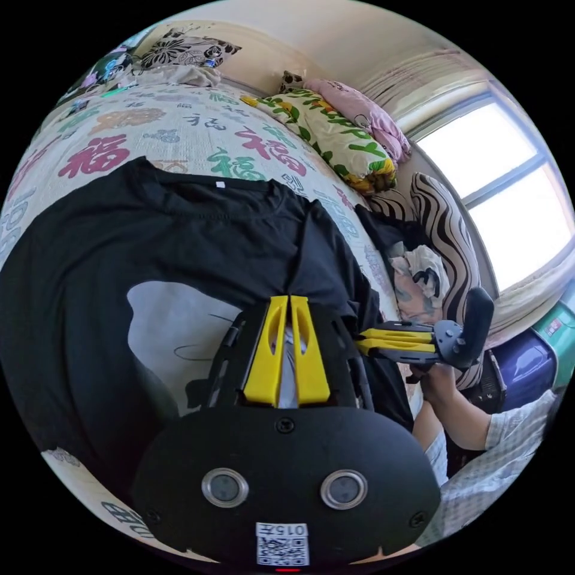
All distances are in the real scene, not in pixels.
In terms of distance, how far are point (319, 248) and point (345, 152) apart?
74.8 cm

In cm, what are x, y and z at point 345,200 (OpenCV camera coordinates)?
(20.9, -35.2, 56.4)

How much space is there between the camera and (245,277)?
0.177 meters

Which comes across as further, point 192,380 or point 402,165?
point 402,165

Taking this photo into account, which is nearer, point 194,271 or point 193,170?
point 194,271

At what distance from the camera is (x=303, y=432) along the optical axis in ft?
0.143

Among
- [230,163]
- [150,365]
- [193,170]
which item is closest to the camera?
[150,365]

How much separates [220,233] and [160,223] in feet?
0.229

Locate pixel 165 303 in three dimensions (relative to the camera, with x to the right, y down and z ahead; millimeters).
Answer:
(-111, 8, 124)

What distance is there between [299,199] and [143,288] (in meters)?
0.300

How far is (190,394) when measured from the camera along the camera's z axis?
0.111 meters

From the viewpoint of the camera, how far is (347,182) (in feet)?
2.434

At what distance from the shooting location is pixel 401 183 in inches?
33.17

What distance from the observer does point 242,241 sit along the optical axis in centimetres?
18.9

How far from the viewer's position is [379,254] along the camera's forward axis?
555 millimetres

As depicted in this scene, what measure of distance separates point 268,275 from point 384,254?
0.542m

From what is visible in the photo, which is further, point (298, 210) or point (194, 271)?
point (298, 210)

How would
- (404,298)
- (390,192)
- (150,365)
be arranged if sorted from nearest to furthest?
1. (150,365)
2. (404,298)
3. (390,192)

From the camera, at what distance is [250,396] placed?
60mm

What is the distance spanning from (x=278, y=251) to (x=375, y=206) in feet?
3.015

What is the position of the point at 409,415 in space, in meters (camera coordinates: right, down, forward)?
(0.319, 0.324, 0.308)

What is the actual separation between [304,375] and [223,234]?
170 millimetres

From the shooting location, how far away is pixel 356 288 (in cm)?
29.7
